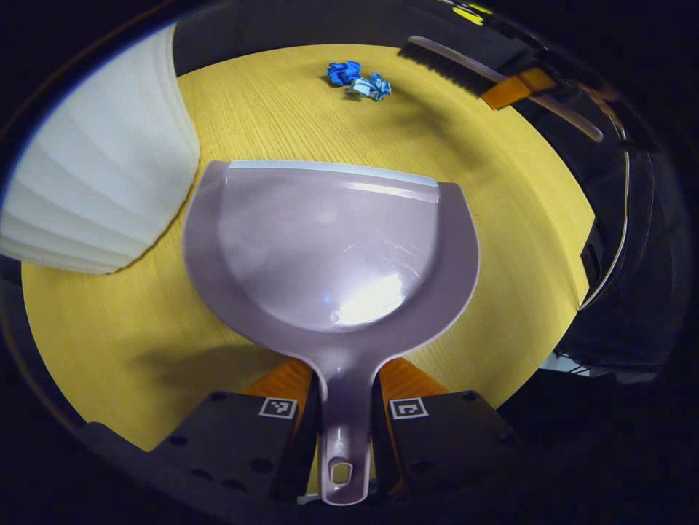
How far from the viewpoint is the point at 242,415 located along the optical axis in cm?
5.9

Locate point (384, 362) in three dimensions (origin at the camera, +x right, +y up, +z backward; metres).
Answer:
(0.019, -0.060, -0.112)

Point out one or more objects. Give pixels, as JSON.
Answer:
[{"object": "wood-grain tabletop", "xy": [96, 321]}]

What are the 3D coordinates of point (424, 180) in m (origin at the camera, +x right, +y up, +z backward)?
(0.064, 0.080, -0.182)

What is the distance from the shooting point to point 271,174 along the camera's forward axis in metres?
0.160

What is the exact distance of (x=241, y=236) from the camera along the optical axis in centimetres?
15.2

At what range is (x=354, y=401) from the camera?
98 mm

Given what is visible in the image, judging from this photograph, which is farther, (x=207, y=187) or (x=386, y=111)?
(x=386, y=111)

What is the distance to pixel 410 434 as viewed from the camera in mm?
54

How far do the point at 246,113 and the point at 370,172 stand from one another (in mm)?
166

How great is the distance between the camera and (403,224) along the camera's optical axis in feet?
0.572

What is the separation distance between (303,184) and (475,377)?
0.835 feet

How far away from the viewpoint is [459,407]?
65 millimetres

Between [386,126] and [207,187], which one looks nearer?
[207,187]

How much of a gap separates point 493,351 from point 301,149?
291 mm

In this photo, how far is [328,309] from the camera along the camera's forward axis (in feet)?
0.504

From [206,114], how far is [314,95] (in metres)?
0.130
